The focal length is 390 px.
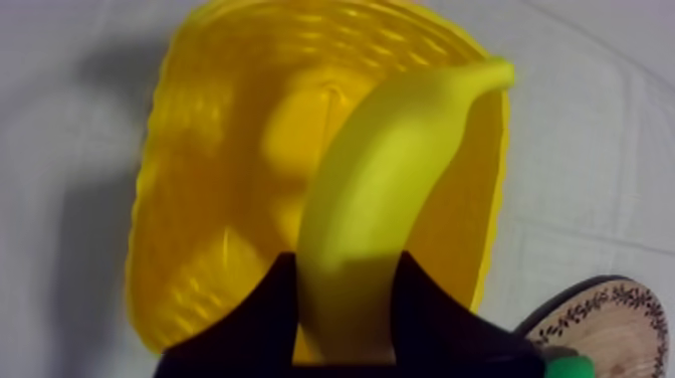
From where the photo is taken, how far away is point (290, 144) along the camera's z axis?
0.940 ft

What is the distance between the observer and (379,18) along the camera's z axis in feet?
0.682

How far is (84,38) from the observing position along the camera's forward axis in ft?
0.886

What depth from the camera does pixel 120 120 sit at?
0.904 feet

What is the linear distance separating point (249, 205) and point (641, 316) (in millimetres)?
442

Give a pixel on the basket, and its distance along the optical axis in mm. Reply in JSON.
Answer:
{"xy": [201, 201], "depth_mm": 246}

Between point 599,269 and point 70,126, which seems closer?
point 70,126

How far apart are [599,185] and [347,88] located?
27.5 centimetres

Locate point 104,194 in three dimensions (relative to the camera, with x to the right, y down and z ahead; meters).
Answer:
(-0.186, 0.002, 0.272)

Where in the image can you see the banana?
[387,191]

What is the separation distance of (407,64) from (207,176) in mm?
156

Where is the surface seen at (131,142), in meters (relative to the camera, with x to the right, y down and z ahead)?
(-0.164, -0.040, 0.277)

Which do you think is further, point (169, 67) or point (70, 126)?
point (70, 126)

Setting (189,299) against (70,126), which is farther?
(70,126)

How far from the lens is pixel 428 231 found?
0.249 meters

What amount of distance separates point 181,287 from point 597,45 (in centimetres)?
45.8

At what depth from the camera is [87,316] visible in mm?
265

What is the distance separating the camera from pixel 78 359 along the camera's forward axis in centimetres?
26.2

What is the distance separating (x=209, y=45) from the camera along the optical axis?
0.657 feet
